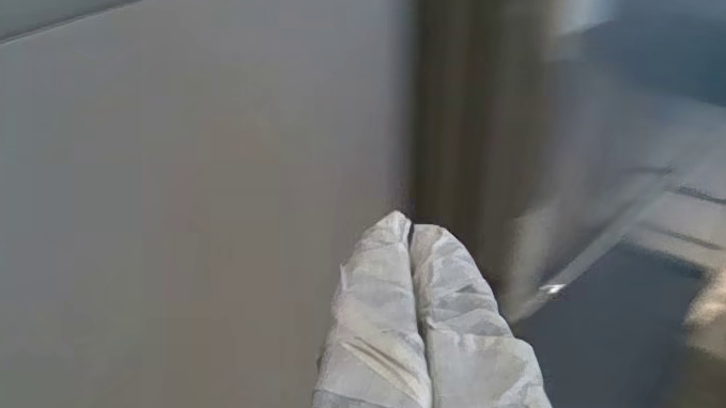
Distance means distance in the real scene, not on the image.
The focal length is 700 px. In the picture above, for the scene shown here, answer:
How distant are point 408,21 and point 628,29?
0.518ft

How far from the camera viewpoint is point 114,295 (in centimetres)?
37.1

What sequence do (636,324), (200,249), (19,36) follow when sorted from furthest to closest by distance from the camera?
(636,324)
(200,249)
(19,36)

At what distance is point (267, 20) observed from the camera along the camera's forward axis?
38.0 centimetres

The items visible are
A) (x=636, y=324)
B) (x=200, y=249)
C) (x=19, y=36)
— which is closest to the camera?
(x=19, y=36)

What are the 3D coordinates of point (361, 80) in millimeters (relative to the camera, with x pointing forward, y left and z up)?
(449, 2, 76)

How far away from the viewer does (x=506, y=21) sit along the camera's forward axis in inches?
16.80

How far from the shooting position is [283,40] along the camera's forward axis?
15.44 inches

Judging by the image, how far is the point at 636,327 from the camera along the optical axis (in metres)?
0.87

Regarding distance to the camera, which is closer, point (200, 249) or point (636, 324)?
point (200, 249)

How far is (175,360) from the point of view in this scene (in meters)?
0.42

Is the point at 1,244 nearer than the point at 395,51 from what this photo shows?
Yes

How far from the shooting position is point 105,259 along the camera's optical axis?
14.17 inches

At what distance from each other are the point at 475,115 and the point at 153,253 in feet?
0.74

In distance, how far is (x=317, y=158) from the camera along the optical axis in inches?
17.53

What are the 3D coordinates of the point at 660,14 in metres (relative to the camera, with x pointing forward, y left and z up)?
(0.531, -0.214, 0.136)

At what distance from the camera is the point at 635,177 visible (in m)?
0.64

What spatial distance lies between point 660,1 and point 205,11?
33.8 cm

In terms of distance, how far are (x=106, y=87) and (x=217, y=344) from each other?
0.19 meters

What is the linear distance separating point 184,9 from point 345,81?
12.3 centimetres

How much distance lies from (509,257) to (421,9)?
0.18 m

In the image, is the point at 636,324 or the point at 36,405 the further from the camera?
the point at 636,324

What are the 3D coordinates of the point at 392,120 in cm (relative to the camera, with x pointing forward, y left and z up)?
(48.9, -1.9, 5.6)
